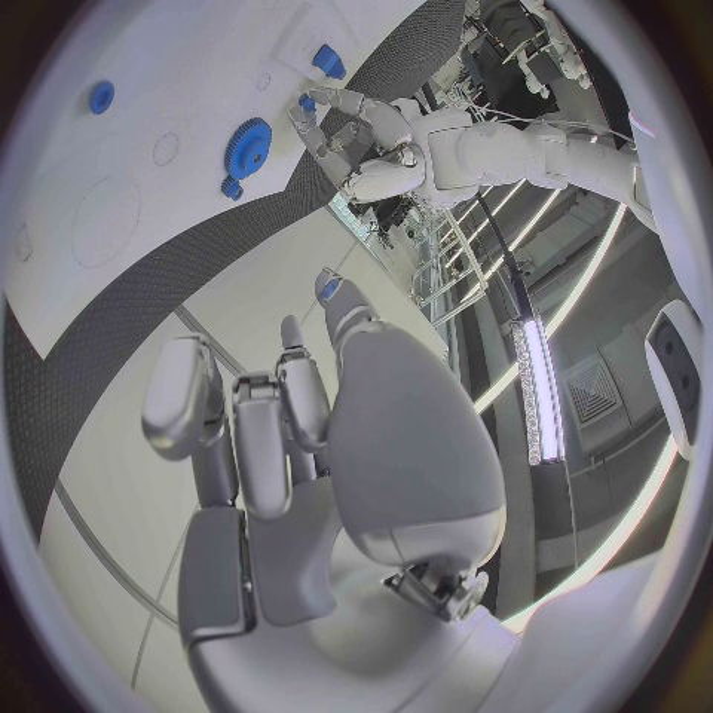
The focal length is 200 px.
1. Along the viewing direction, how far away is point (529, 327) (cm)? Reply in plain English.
It's roughly 47.8 cm from the lens.
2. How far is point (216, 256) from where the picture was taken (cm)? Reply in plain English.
Maybe 26.3 cm.
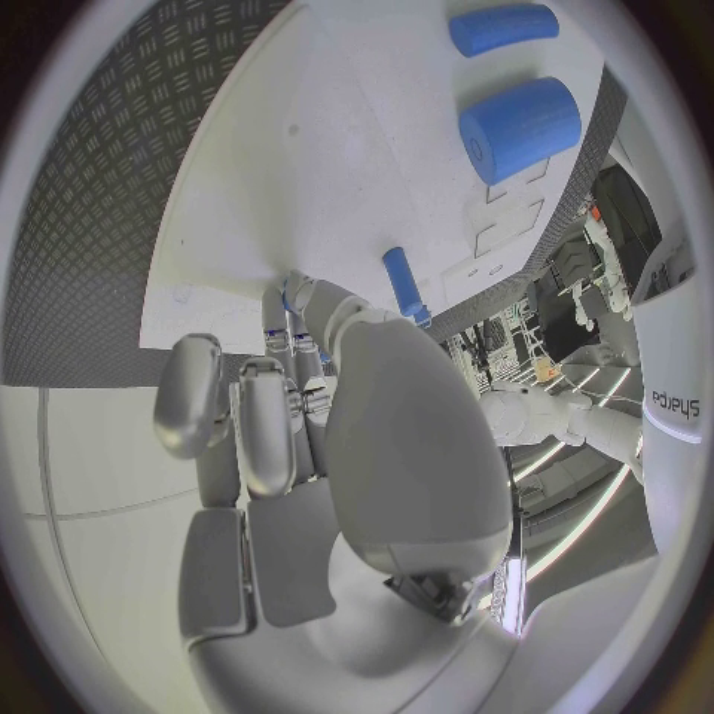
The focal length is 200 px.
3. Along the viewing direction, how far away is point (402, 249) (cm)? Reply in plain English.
It's roughly 13.7 cm from the lens.
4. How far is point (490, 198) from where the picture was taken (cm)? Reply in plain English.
Maybe 11.6 cm.
